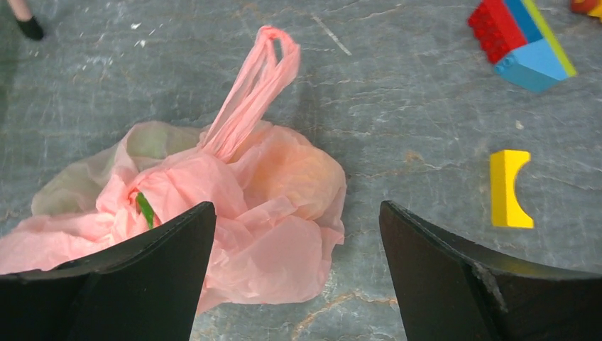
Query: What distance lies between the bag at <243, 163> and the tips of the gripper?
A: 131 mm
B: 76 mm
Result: B: 76 mm
